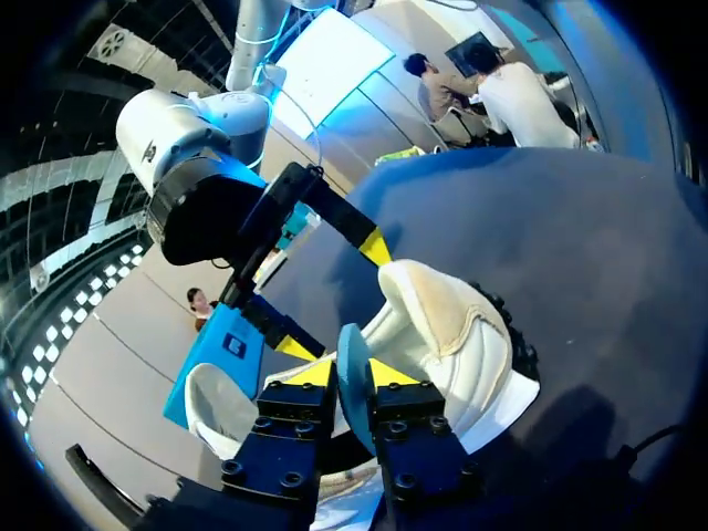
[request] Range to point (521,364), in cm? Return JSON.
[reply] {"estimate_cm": 11.3}
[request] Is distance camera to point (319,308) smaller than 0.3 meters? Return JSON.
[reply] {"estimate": false}
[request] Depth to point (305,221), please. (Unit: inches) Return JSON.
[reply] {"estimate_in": 64.1}
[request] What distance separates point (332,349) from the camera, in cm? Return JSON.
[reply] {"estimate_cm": 31.4}
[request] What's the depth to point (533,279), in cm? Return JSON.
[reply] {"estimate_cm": 15.4}
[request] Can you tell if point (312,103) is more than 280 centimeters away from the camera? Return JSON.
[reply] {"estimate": false}
